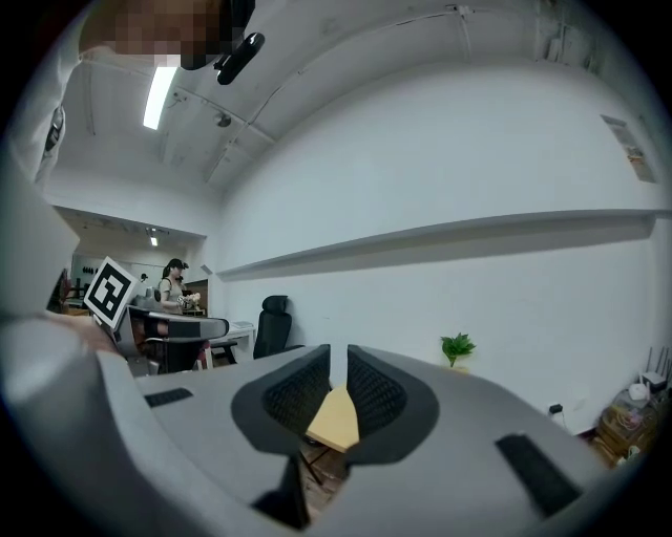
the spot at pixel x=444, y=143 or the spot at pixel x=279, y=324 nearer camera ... the spot at pixel x=444, y=143
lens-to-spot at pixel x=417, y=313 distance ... 0.842 meters
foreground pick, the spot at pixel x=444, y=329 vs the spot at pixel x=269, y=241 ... the spot at pixel x=444, y=329
